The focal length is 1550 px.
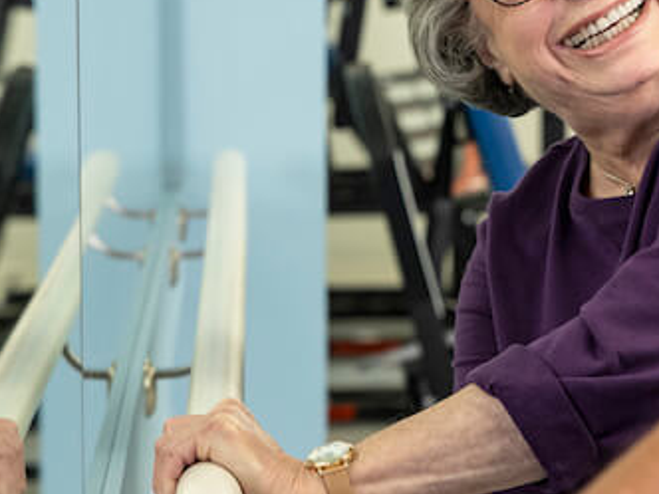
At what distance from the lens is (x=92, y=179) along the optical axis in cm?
153

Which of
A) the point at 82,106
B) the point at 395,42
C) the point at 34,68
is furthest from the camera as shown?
the point at 395,42

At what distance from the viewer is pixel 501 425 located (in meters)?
1.28

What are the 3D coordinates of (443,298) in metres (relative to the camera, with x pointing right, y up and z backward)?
(0.26, -0.12, -3.50)

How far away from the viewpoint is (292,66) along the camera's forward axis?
2.35 metres

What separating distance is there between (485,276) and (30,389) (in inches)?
28.0

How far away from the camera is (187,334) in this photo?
2.37m

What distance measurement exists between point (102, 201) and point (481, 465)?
0.56m

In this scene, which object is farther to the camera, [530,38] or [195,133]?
[195,133]

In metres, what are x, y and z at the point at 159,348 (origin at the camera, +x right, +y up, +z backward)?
(-0.22, -0.13, -2.01)

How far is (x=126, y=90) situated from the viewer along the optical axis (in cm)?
188

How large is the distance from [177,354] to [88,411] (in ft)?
2.70

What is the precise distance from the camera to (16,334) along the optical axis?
3.21ft

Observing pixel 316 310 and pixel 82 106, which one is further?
pixel 316 310

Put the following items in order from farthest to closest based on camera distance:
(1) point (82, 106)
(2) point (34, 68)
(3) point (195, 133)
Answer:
(3) point (195, 133)
(1) point (82, 106)
(2) point (34, 68)

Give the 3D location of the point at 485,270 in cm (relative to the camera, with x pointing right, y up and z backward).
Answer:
(16, -2, -157)

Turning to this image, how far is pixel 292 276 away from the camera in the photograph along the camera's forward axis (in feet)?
8.07

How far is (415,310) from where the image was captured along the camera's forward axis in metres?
3.27

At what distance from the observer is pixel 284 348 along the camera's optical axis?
2.48 m

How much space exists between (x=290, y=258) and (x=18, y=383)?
59.5 inches

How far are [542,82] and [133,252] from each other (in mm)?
640

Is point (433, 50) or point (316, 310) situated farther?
point (316, 310)

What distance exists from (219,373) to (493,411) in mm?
228
